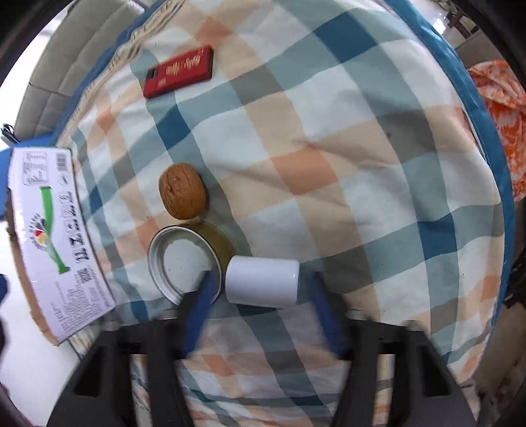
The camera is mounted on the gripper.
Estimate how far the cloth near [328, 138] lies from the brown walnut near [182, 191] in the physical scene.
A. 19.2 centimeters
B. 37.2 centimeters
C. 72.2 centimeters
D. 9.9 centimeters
D
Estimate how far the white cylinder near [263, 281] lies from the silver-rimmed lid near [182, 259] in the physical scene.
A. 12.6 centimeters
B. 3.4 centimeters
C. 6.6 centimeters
C
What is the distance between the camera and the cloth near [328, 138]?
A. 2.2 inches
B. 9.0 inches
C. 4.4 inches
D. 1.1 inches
C
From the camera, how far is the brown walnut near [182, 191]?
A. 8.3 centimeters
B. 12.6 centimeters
B
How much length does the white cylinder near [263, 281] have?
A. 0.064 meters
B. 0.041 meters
B
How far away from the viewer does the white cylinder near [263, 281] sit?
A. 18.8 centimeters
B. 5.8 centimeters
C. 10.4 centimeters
C
